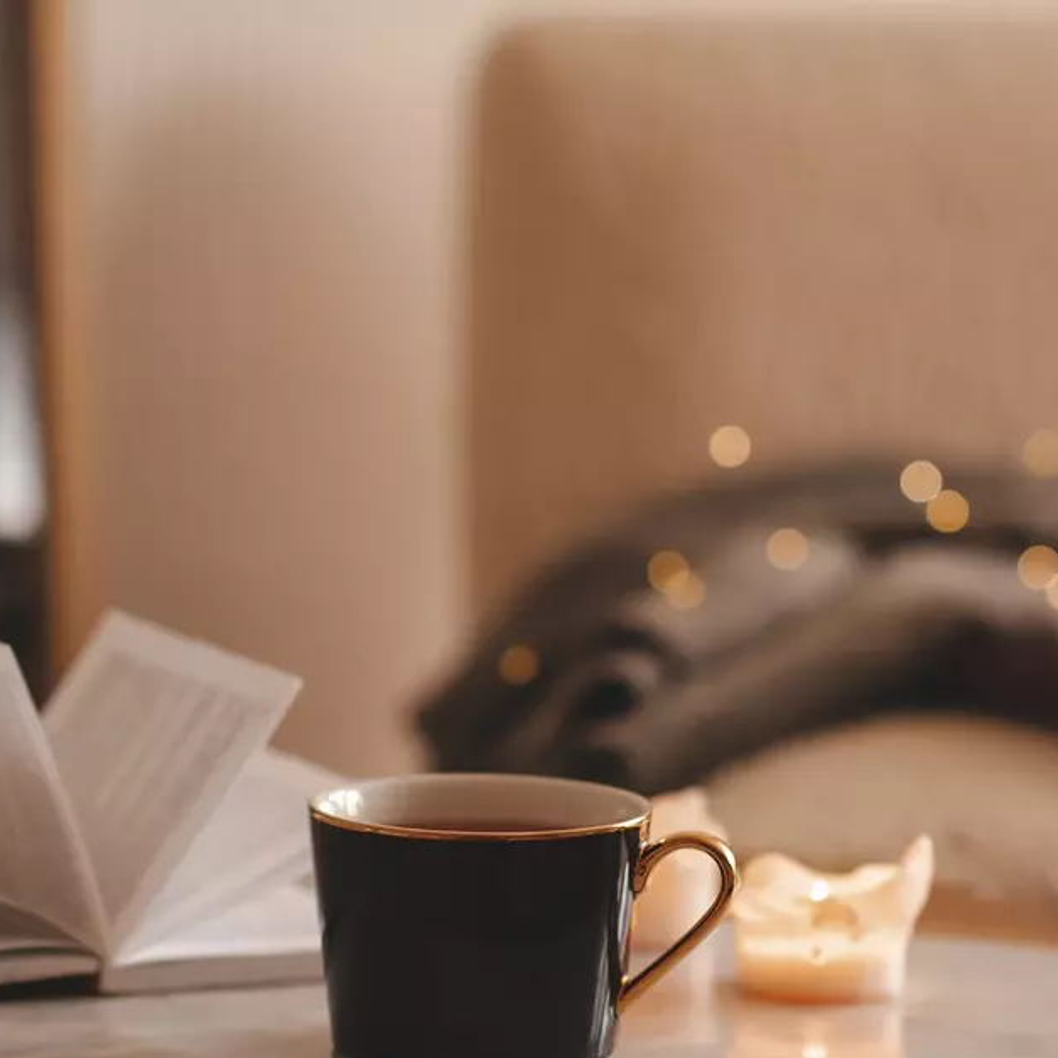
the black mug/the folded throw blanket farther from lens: The folded throw blanket
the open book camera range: 102 centimeters
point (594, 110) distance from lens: 180 centimeters
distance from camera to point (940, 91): 186 centimeters
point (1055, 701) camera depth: 145 centimeters
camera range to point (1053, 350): 184 centimeters
